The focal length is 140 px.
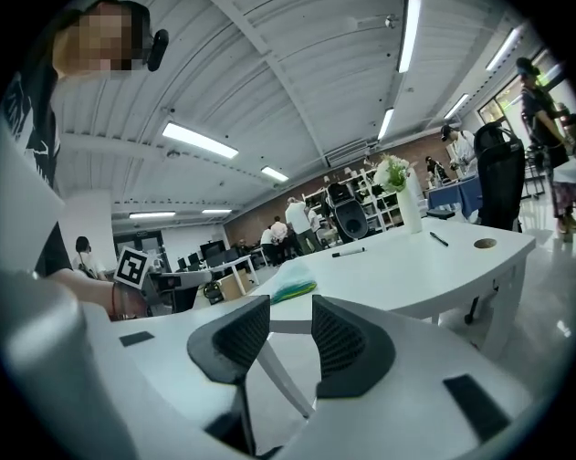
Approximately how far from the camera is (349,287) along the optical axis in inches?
12.07

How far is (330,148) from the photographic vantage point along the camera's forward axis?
366.0cm

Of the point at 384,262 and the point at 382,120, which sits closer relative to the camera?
the point at 384,262

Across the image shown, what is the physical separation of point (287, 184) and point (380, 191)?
3056 mm

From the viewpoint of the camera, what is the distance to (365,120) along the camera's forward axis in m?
2.64

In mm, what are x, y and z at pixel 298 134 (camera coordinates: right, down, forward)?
(220, -2107, 2689)

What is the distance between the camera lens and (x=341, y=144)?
3607 mm

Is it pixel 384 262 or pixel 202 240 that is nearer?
pixel 384 262

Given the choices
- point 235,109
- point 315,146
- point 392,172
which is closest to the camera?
point 392,172

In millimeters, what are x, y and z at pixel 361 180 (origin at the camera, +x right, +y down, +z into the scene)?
(2246, -1511, 3770)

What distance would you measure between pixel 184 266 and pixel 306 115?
548.0cm

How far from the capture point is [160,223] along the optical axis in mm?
3857

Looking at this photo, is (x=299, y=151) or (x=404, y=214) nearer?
(x=404, y=214)

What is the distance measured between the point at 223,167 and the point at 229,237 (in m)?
3.17

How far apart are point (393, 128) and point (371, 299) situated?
17.074 feet

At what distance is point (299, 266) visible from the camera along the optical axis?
0.51 metres

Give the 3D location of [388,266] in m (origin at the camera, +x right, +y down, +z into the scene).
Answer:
(0.267, 0.099, 0.315)

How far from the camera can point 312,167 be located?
4459 mm

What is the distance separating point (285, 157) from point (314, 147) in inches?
33.48

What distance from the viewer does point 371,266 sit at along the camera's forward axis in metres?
0.36

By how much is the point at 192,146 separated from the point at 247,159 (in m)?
1.33

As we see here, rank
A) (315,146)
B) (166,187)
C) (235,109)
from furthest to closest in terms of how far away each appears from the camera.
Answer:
(315,146) > (166,187) > (235,109)

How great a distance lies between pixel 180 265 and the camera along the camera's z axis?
13.560ft
